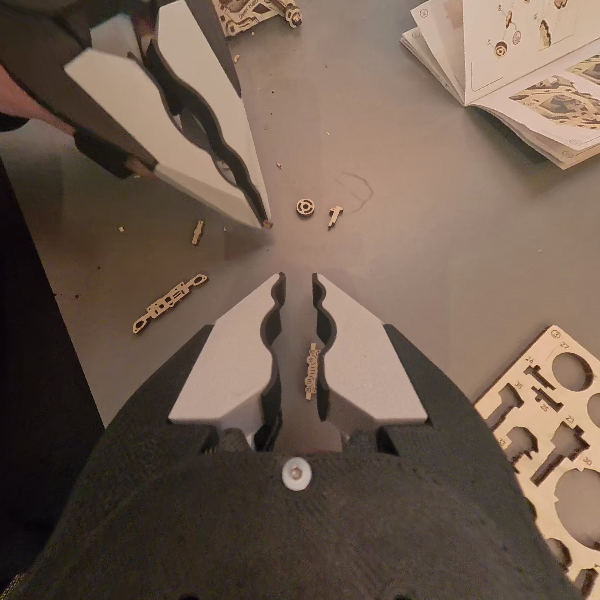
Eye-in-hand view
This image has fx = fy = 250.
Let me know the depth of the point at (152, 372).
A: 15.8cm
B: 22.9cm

A: 15.8cm

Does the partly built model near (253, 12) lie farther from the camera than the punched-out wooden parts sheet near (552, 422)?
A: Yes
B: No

A: Yes

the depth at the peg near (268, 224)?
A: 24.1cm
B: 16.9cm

B: 16.9cm

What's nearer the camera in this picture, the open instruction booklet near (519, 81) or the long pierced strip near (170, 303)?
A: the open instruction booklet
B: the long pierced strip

B: the long pierced strip

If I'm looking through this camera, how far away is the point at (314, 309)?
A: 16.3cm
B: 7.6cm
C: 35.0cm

A: 16.3cm

